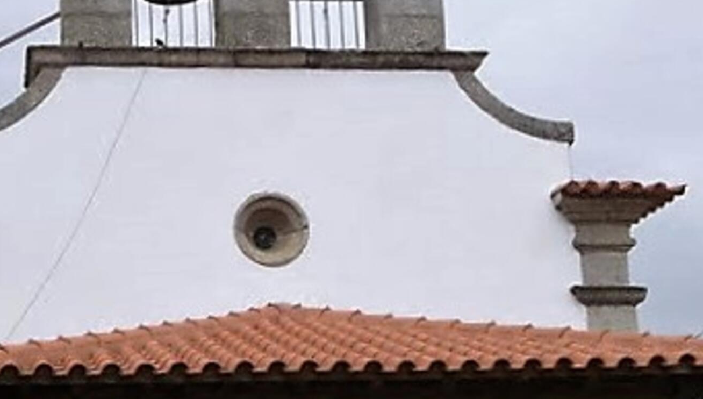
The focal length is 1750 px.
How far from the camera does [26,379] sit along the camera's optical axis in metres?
8.12

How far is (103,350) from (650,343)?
2.85 m

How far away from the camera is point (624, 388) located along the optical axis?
8.99 m

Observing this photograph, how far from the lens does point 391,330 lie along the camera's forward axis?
32.4ft

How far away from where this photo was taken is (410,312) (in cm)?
1070

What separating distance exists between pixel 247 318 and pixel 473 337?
53.5 inches

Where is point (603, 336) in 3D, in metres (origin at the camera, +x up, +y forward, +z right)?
(-0.75, 9.67, 1.38)

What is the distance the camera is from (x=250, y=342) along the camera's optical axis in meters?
9.20

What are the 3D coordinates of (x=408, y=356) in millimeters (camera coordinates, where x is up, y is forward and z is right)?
(-775, 8646, 281)

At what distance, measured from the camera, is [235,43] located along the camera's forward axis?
10.8 m

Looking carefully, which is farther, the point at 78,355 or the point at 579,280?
the point at 579,280

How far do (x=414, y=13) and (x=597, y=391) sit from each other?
3191 millimetres

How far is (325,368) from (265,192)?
2558mm

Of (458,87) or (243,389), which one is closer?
(243,389)

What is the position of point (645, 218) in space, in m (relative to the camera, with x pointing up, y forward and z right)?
(-0.12, 11.20, 1.86)

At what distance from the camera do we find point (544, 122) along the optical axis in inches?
442

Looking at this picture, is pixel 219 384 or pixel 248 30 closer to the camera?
pixel 219 384

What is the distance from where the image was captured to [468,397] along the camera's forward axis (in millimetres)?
8811

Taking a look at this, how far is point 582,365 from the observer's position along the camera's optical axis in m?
8.57

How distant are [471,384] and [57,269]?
2.80 meters

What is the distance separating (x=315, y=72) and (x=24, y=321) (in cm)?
239
